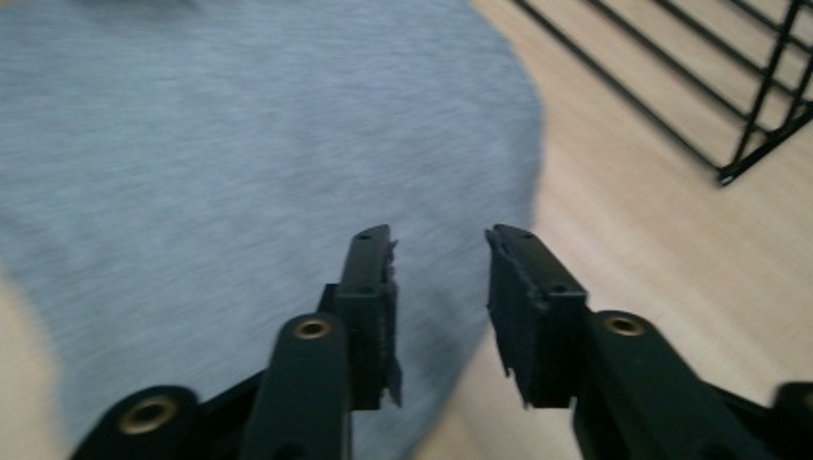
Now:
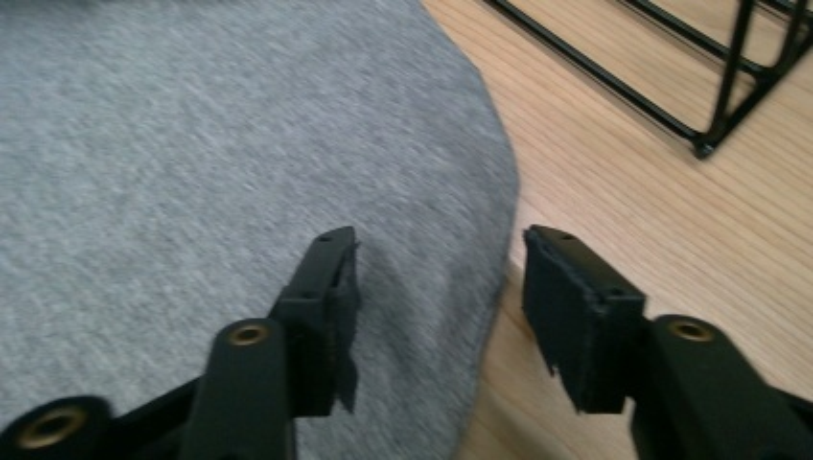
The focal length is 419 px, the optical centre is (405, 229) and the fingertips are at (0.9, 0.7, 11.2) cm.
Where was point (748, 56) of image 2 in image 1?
[761, 122]
